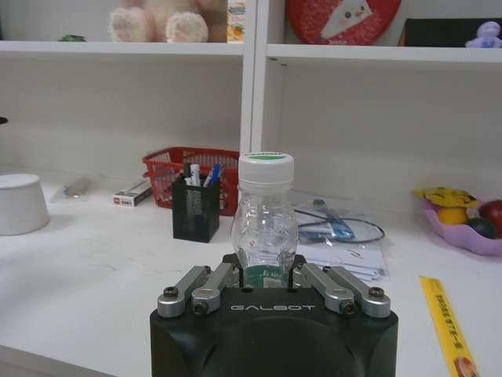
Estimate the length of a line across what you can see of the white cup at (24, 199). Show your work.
Physical span ≈ 11.6 cm
Edges: (24, 173), (24, 233)
Span in the image = 233 - 173 = 60 px
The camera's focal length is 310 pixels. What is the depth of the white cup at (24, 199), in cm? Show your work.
Distance from the camera = focal length * physical span / span in the image = 310 * 11.6 / 60 = 59.9 cm
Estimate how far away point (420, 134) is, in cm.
69.7
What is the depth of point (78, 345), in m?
0.340
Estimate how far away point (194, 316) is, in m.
0.119
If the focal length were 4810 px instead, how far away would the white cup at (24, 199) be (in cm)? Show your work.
Distance from the camera = focal length * physical span / span in the image = 4810 * 11.6 / 60 = 929.9 cm
